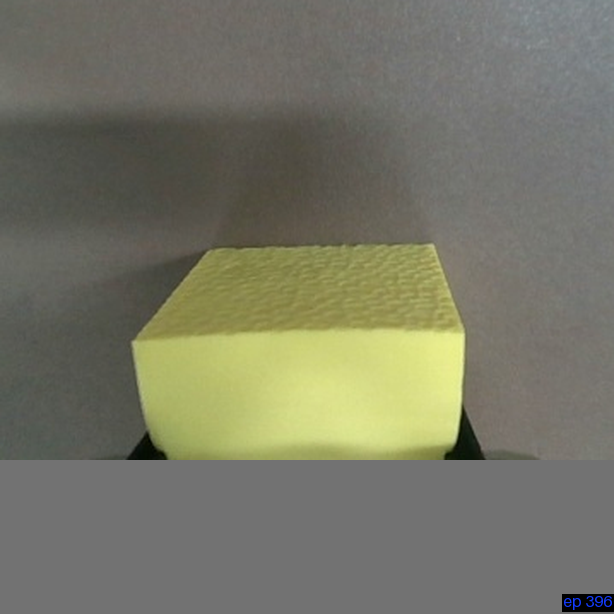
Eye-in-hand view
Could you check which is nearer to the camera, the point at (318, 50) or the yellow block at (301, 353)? yellow block at (301, 353)
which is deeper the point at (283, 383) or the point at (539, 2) point at (539, 2)
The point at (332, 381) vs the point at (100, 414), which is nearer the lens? point at (332, 381)
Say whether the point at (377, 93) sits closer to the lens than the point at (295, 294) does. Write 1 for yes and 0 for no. 0
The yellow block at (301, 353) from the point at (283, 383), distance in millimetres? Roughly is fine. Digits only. 7
